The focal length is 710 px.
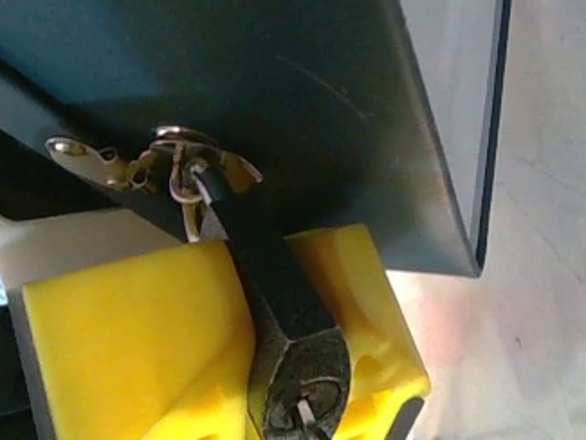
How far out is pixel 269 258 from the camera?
10.2 cm

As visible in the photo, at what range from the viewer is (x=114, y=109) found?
0.106 m

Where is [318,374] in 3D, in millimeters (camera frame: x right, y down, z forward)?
(4, 22, 100)

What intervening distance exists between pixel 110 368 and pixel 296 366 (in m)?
0.026

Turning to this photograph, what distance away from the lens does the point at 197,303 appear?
103 millimetres

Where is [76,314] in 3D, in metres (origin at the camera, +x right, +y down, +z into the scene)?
(-0.030, 0.013, 0.102)

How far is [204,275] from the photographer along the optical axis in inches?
4.10

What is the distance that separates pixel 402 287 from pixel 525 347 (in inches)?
7.22

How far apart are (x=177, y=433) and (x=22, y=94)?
5.1 centimetres

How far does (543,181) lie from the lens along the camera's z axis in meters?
0.227

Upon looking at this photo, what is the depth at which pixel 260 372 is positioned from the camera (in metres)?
0.099

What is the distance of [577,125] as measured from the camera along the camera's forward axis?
0.654ft

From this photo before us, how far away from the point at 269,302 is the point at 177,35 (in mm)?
37

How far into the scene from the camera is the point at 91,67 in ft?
0.315

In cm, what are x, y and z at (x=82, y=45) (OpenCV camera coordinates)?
(-2.7, -2.2, 9.2)

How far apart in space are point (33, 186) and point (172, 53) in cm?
5.9

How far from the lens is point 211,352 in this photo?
101 mm
